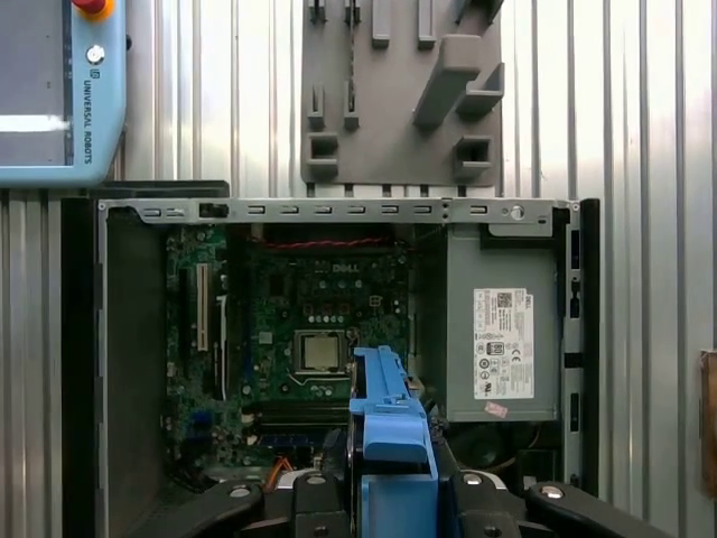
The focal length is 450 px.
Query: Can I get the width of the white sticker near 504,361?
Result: 1.6 inches
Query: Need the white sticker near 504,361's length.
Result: 3.0 inches
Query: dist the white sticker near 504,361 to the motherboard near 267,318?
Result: 9.3 inches
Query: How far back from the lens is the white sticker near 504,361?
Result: 12.2 inches
